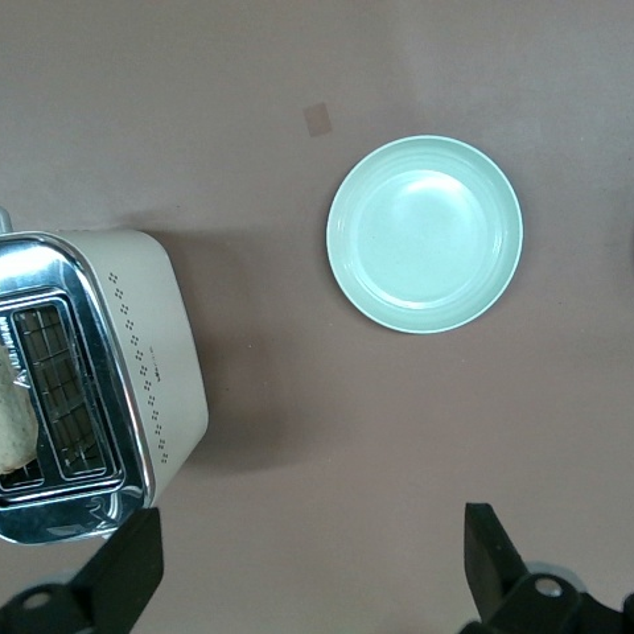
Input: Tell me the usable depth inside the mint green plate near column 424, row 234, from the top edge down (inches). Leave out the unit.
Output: 0.6
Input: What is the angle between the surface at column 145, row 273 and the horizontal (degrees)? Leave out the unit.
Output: 89
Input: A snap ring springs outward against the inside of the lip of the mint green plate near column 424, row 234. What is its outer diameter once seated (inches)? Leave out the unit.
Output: 7.3
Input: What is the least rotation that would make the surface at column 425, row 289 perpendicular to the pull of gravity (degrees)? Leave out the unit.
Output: 2
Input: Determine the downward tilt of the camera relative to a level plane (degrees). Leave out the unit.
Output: 79
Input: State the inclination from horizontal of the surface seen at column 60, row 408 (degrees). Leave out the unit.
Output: 66
